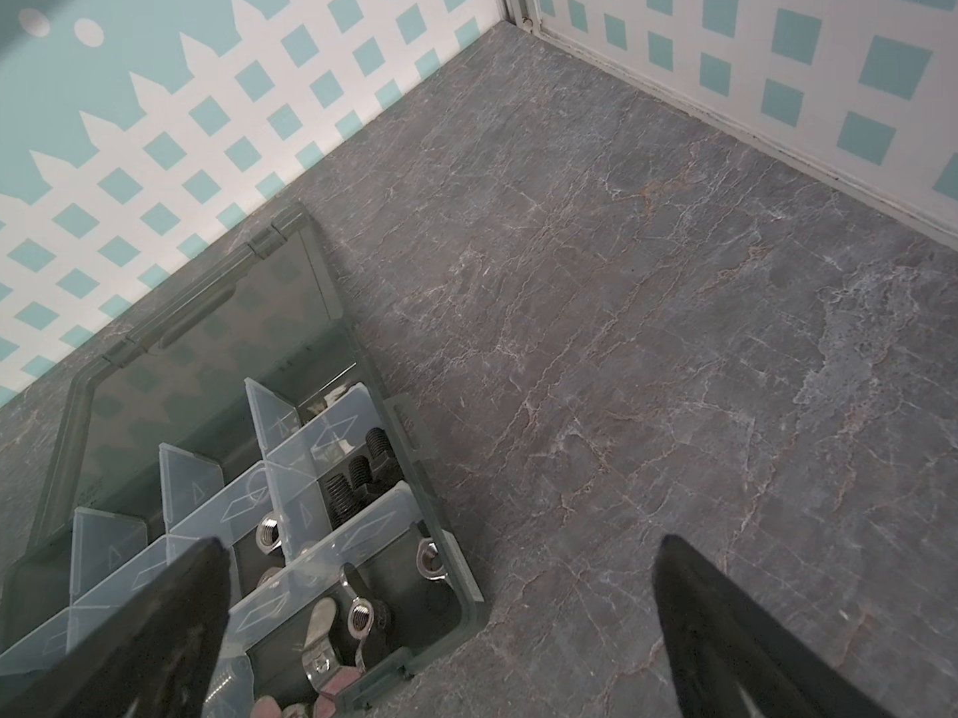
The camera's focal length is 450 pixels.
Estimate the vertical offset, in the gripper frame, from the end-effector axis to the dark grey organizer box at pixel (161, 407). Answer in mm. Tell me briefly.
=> Move 172 millimetres down.
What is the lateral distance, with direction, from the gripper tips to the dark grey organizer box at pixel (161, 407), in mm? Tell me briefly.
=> Best guess: 257 millimetres left.
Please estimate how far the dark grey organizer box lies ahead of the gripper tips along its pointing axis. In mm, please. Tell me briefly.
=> Close to 278 millimetres.
